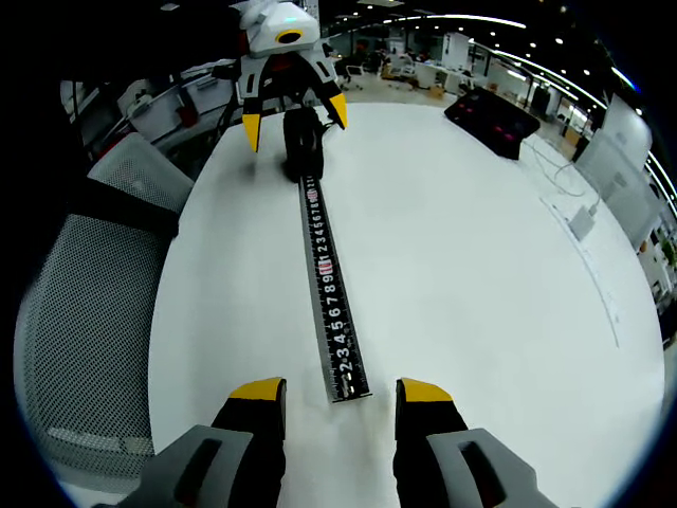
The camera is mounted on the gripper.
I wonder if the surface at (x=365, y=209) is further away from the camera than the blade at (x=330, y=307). Yes
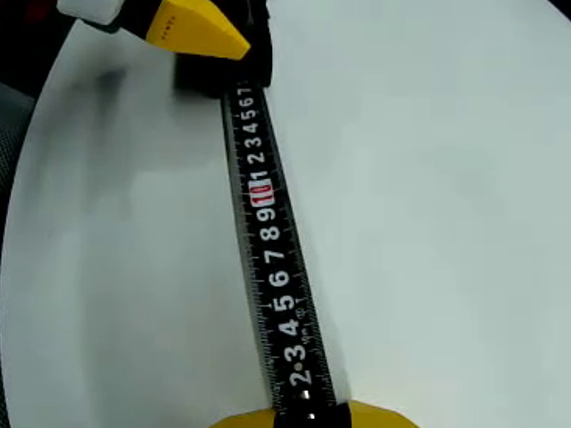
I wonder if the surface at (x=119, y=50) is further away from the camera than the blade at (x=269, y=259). Yes
